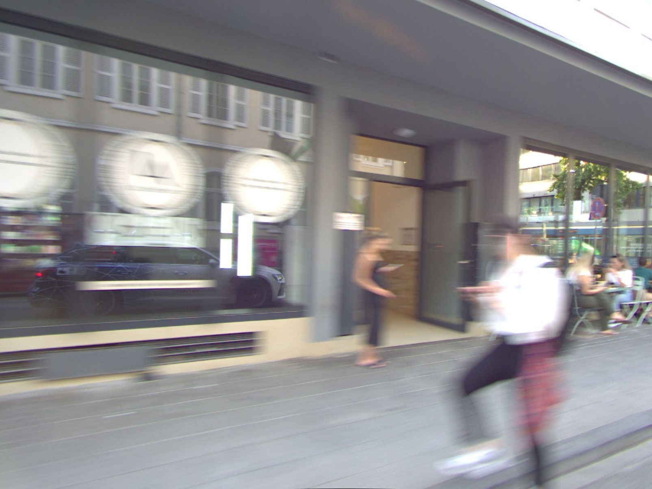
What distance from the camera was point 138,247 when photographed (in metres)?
4.01

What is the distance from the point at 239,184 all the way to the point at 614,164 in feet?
25.3

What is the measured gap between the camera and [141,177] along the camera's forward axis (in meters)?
4.03

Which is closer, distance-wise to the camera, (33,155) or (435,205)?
(33,155)

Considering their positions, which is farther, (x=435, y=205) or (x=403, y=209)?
(x=435, y=205)

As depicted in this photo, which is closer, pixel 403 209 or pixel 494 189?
pixel 494 189

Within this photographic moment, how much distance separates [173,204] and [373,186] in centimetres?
536

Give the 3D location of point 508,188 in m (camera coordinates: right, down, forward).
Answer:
(2.96, -0.87, 6.35)

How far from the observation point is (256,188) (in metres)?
4.55

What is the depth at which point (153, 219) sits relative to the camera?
4.12 metres

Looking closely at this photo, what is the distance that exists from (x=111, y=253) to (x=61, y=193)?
2.13 feet

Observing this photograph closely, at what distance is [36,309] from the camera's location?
12.0 feet

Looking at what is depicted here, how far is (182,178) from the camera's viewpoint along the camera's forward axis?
164 inches

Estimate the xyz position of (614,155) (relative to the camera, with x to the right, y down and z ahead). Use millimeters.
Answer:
(5824, -1728, 7799)

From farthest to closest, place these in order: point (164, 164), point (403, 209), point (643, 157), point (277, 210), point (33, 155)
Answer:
point (643, 157)
point (403, 209)
point (277, 210)
point (164, 164)
point (33, 155)

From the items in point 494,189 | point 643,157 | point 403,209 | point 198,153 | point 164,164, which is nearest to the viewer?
point 164,164

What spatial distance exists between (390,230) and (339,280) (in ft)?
10.9

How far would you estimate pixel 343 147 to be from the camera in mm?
5587

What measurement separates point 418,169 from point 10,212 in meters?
5.93

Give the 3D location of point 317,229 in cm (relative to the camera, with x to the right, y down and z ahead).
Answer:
(-10, -18, 482)

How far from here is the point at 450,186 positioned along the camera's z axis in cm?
651

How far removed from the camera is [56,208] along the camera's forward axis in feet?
12.2

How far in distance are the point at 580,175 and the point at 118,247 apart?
33.9 meters
